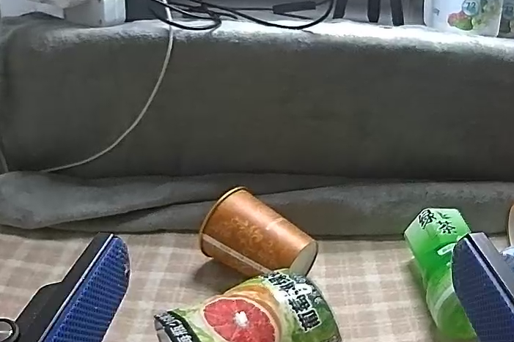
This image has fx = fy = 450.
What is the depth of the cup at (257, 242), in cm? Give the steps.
Actual span ≈ 5.9 cm
Opposite edges: (237, 271), (278, 214)
Span in the image = √((278 - 237)² + (271 - 214)²) = 70 px
Depth = focal length · actual span / span in the image = 450 · 5.9 / 70 = 37.9 cm
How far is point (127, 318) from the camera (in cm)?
31.2
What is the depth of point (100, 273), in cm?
9.4
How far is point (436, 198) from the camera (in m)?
0.438
